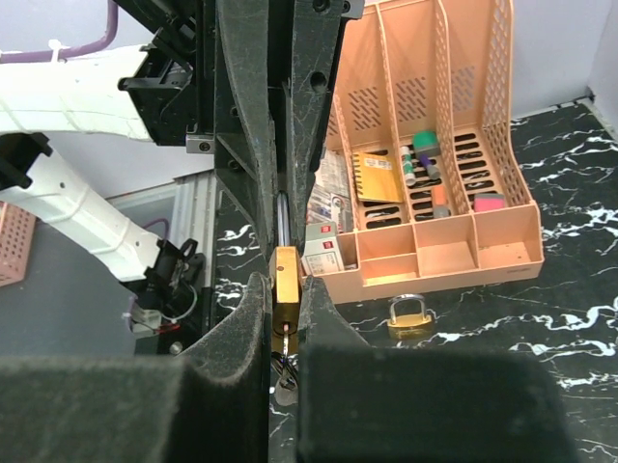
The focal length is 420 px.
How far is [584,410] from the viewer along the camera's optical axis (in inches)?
18.70

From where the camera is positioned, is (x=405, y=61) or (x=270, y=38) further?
(x=405, y=61)

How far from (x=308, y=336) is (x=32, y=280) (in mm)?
920

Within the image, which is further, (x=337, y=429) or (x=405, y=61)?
(x=405, y=61)

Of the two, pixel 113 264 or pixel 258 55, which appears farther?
pixel 113 264

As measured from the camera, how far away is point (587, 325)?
1.733 ft

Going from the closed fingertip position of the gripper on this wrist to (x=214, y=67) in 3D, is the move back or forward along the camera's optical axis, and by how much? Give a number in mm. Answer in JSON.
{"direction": "forward", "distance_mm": 51}

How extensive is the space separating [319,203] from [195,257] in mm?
247

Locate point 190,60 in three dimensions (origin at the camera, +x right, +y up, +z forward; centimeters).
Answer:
(-8.1, 11.7, 28.8)

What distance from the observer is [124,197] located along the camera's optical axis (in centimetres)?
90.9

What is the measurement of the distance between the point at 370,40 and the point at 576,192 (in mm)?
398

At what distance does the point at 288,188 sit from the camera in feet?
0.602

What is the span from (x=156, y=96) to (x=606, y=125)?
2.462 feet

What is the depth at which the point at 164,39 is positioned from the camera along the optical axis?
0.276m

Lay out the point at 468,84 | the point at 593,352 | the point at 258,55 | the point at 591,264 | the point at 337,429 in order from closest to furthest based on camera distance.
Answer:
the point at 337,429
the point at 258,55
the point at 593,352
the point at 591,264
the point at 468,84

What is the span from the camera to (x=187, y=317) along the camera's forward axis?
2.204 feet

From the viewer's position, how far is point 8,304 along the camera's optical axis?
0.805 m

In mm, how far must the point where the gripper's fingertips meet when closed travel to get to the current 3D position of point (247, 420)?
96

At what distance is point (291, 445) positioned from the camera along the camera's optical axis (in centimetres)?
6.0

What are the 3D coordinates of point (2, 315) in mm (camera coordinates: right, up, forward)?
(-581, -160, 791)

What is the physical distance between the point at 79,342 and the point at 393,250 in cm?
54.7

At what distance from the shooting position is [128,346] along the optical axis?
681mm

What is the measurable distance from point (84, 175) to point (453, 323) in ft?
2.501

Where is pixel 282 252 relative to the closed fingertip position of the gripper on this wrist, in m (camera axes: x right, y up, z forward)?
(-0.004, 0.012, 0.000)

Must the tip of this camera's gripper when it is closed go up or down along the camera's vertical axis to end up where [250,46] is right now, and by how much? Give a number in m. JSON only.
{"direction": "up", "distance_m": 0.099}

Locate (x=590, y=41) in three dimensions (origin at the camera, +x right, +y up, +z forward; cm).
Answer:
(48.6, 32.7, 71.1)

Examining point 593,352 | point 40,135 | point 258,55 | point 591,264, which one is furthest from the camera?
point 591,264
